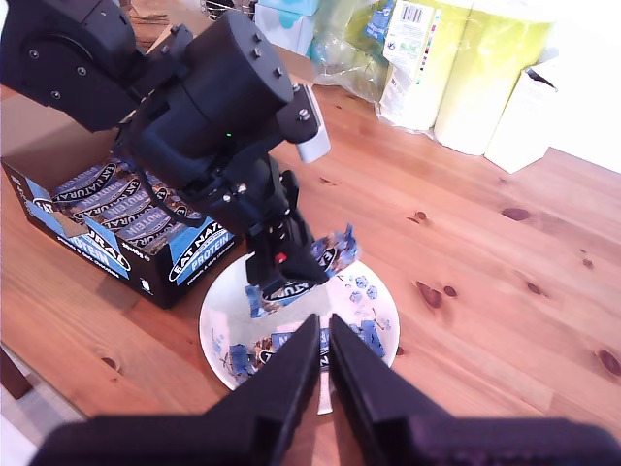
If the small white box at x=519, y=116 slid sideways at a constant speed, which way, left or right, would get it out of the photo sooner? right
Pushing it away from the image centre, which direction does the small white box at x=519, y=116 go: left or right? right
